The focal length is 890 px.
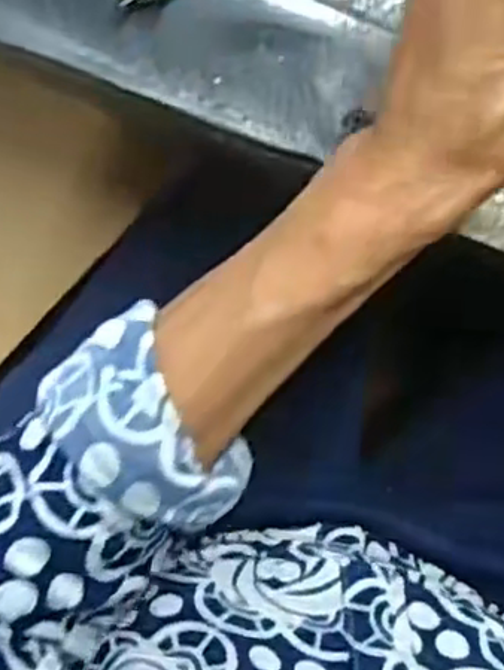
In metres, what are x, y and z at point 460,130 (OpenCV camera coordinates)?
(0.050, -0.049, 0.208)

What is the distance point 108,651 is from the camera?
11.28 inches

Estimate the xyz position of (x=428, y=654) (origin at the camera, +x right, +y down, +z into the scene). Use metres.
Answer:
(0.058, 0.103, 0.309)

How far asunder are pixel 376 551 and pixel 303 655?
0.114 meters

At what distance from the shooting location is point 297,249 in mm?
231

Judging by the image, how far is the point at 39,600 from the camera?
0.246 m

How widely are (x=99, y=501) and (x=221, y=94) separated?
0.142 m

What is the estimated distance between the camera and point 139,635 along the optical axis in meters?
0.290

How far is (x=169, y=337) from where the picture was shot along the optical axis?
0.248 m

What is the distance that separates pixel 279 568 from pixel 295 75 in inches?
6.93

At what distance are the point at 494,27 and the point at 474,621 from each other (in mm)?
214

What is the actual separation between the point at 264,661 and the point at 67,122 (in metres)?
0.310

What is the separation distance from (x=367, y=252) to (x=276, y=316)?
30 mm

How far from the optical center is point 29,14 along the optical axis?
292 mm

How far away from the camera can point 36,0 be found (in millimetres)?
293

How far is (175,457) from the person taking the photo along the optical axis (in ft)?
0.792

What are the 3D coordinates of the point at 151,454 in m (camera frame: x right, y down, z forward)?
(-0.026, 0.030, 0.240)

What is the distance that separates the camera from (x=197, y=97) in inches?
11.85
